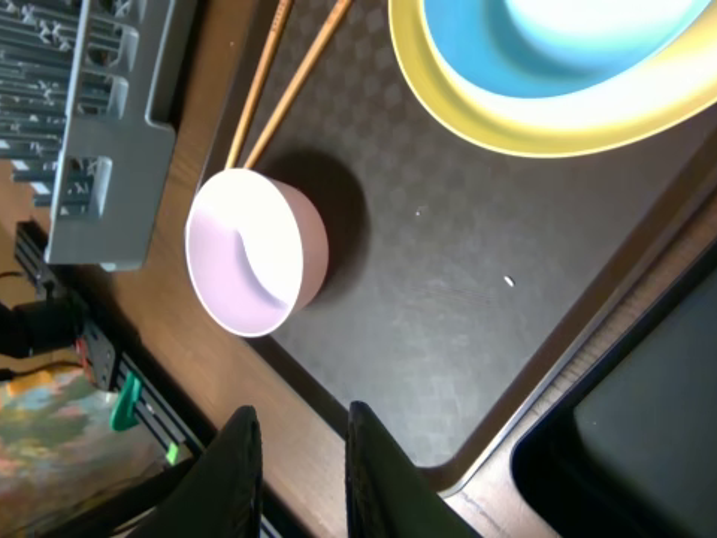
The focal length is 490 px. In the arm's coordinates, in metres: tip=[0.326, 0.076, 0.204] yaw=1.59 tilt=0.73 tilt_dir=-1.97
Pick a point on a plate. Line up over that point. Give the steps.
Plate: pixel (593, 120)
Going straight down, the gripper lands at: (549, 286)
Gap right in the picture ≈ 0.015 m
Gap up in the picture ≈ 0.084 m
Picture right, in the arm's axes = (cos(yaw), sin(yaw)) = (cos(1.59), sin(1.59)) = (-0.019, 1.000)
Picture up, in the arm's axes = (-sin(yaw), cos(yaw)) = (-1.000, -0.019)
Move = gap right × picture right + gap up × picture up = 0.015 × (-0.019, 1.000) + 0.084 × (-1.000, -0.019) = (-0.084, 0.013) m
Target = tip + move = (0.326, 0.076) + (-0.084, 0.013) = (0.242, 0.089) m
Distance to move = √((-0.084)² + 0.013²) = 0.085 m
Lined up before the move (within 0.02 m)? 0.085 ≥ 0.02, so no
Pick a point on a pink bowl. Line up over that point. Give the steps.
Pink bowl: pixel (256, 236)
Going straight down, the gripper lands at: (549, 286)
Gap right in the picture ≈ -0.217 m
Gap up in the picture ≈ 0.013 m
Picture right, in the arm's axes = (cos(yaw), sin(yaw)) = (cos(1.59), sin(1.59)) = (-0.019, 1.000)
Picture up, in the arm's axes = (-sin(yaw), cos(yaw)) = (-1.000, -0.019)
Move = gap right × picture right + gap up × picture up = -0.217 × (-0.019, 1.000) + 0.013 × (-1.000, -0.019) = (-0.009, -0.217) m
Target = tip + move = (0.326, 0.076) + (-0.009, -0.217) = (0.317, -0.141) m
Distance to move = √((-0.009)² + (-0.217)²) = 0.217 m
Lined up before the move (within 0.02 m)? 0.217 ≥ 0.02, so no
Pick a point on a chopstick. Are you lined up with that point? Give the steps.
Chopstick: pixel (312, 59)
Going straight down, the gripper lands at: (549, 286)
Gap right in the picture ≈ -0.160 m
Gap up in the picture ≈ 0.141 m
Picture right, in the arm's axes = (cos(yaw), sin(yaw)) = (cos(1.59), sin(1.59)) = (-0.019, 1.000)
Picture up, in the arm's axes = (-sin(yaw), cos(yaw)) = (-1.000, -0.019)
Move = gap right × picture right + gap up × picture up = -0.160 × (-0.019, 1.000) + 0.141 × (-1.000, -0.019) = (-0.138, -0.163) m
Target = tip + move = (0.326, 0.076) + (-0.138, -0.163) = (0.188, -0.087) m
Distance to move = √((-0.138)² + (-0.163)²) = 0.214 m
Lined up (within 0.02 m)? 0.214 ≥ 0.02, so no
